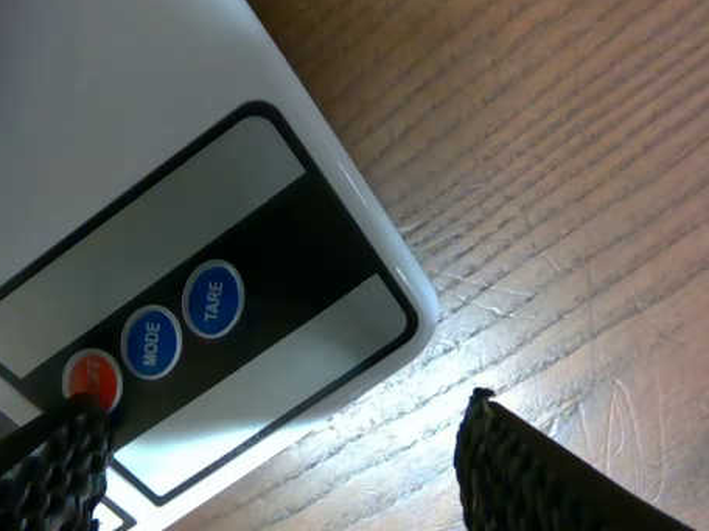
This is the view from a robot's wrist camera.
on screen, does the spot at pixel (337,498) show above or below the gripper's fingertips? below
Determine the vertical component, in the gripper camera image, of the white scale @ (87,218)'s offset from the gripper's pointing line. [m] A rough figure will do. up 0.04
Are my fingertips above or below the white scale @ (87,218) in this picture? below
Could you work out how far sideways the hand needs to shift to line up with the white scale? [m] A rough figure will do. left 0.03
